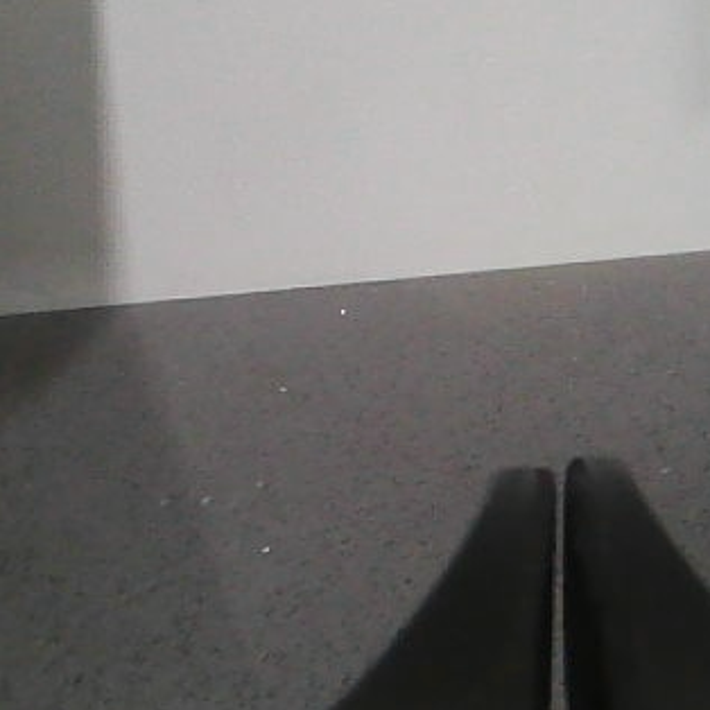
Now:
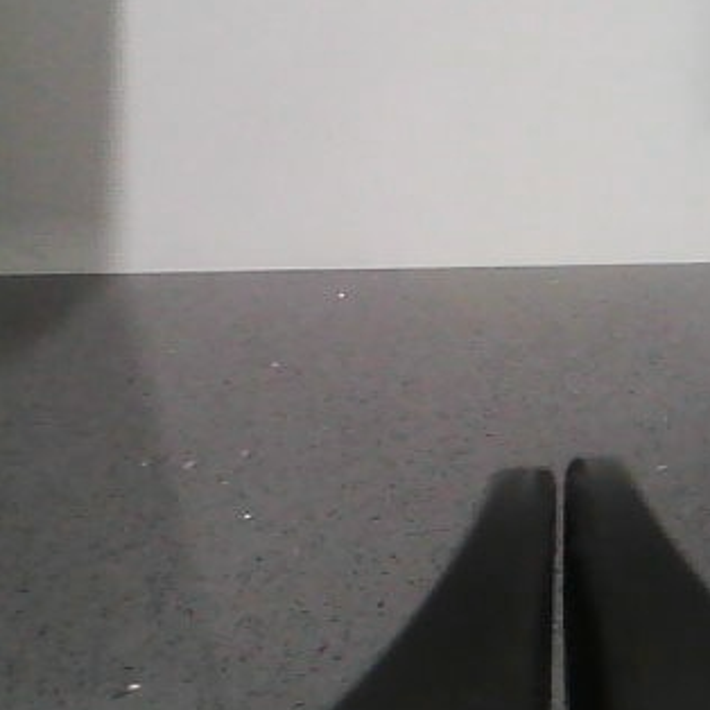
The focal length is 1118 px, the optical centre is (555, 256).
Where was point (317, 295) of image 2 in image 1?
[320, 313]
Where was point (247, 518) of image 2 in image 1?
[266, 552]
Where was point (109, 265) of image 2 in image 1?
[114, 297]
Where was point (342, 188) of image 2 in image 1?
[337, 205]
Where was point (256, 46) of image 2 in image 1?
[241, 72]
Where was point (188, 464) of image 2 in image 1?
[206, 500]
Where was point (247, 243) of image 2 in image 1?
[247, 265]
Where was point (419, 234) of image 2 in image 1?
[416, 244]
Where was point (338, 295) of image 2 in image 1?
[340, 311]
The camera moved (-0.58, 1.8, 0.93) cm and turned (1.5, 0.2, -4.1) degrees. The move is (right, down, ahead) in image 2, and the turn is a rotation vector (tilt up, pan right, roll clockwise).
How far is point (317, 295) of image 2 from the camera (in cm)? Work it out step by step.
Match in image 1: (320, 313)
Lens distortion: small
With the camera's turn undone = (320, 313) rotated by (-1.5, -0.2, 4.1) degrees = (311, 325)
Shift in y = 325 − 295 = 30 px
Pixels from centre = 325 − 256 = 69 px
Depth = (focal length × move down − pixels from centre × move ahead) ÷ shift = (1118 × 1.8 − 69 × 0.93) ÷ 30 = (2012.4 − 64.17) ÷ 30 = 1948.23 ÷ 30 = 64.9 cm
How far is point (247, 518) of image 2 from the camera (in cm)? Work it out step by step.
Match in image 1: (266, 552)
Lens distortion: small
With the camera's turn undone = (266, 552) rotated by (-1.5, -0.2, 4.1) degrees = (238, 562)
Shift in y = 562 − 518 = 44 px
Pixels from centre = 562 − 256 = 306 px
Depth = (focal length × move down − pixels from centre × move ahead) ÷ shift = (1118 × 1.8 − 306 × 0.93) ÷ 44 = (2012.4 − 284.58) ÷ 44 = 1727.82 ÷ 44 = 39.3 cm
